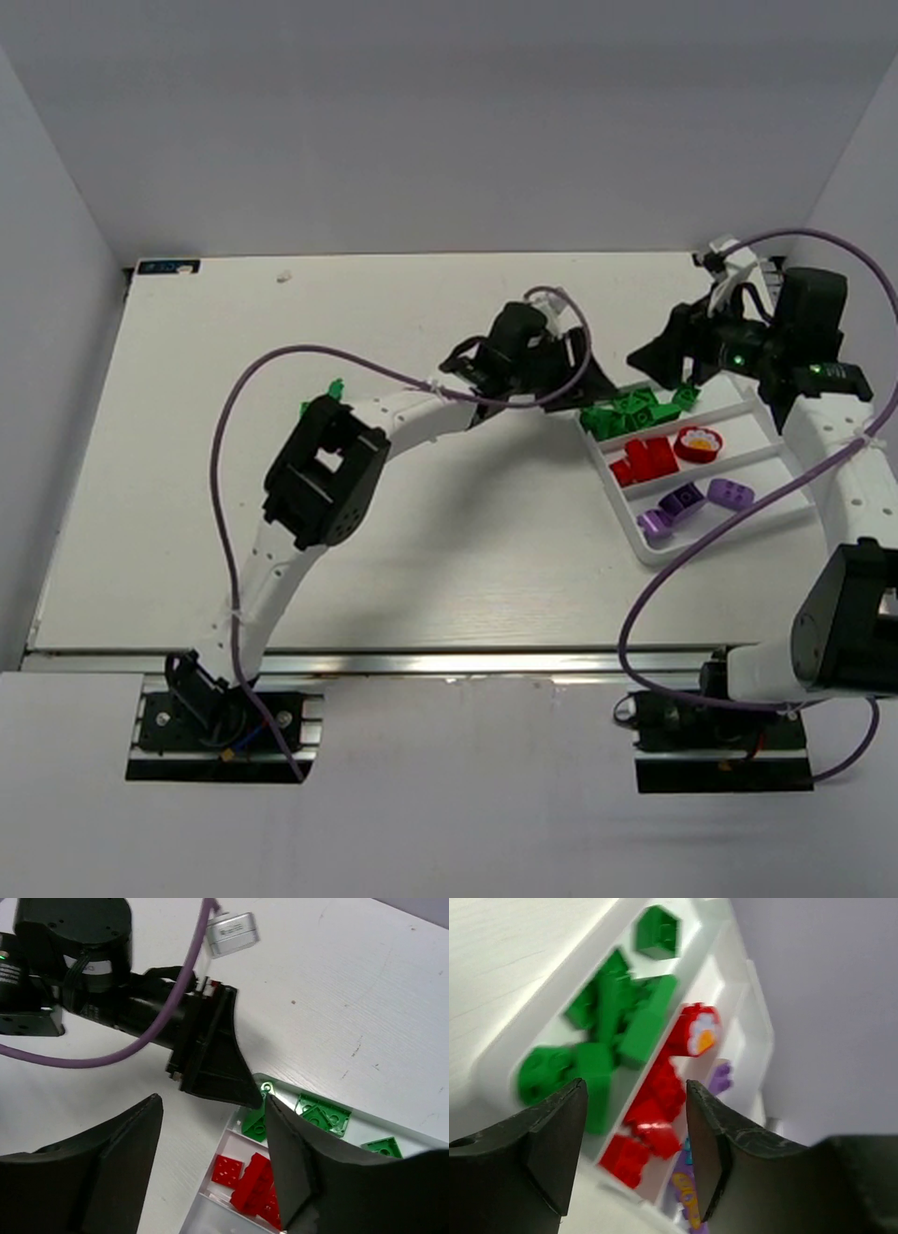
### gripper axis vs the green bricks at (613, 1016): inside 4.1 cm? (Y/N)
Y

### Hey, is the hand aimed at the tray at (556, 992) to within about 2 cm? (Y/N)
N

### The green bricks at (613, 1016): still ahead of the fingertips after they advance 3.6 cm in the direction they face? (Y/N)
Y

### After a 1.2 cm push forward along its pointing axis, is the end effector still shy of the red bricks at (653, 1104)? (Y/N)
Y

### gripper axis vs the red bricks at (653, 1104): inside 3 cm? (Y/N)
N

